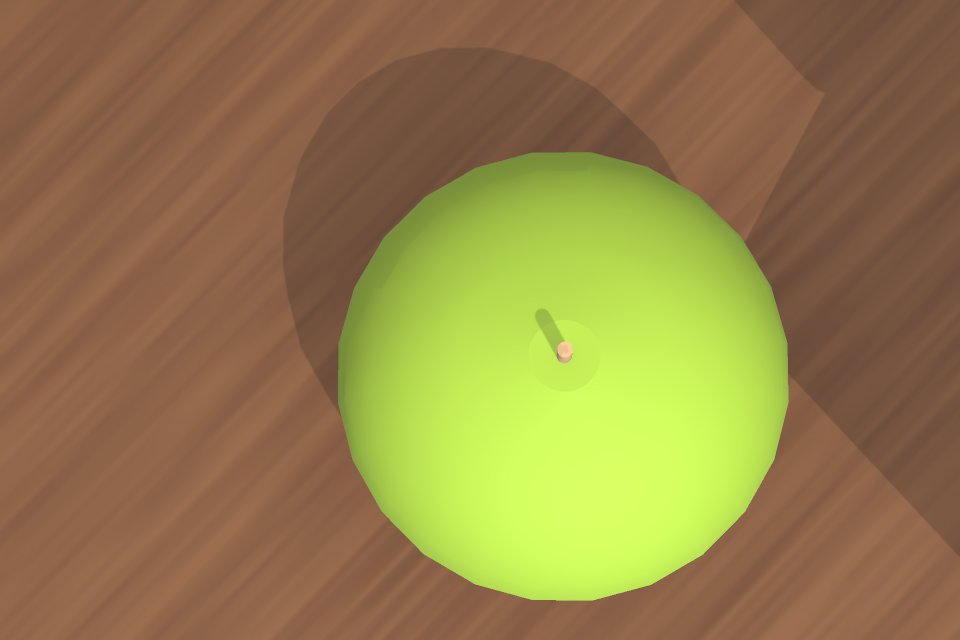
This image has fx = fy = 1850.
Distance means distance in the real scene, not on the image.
Please compute the straight-line distance between point (106, 320) and point (575, 160).
Answer: 11.3 cm.
what depth is point (747, 515) at
Answer: 37.2 cm.
how far is point (454, 333) from point (415, 249) in real life
Answer: 2.0 cm.
So how far is point (747, 515) from point (735, 415)?
Answer: 6.7 cm.
I want to know how far point (518, 333) is from the camera.
Answer: 30.2 cm.
From the viewpoint of this shot, is point (454, 333) under 20 cm away? True or false?
Answer: False.
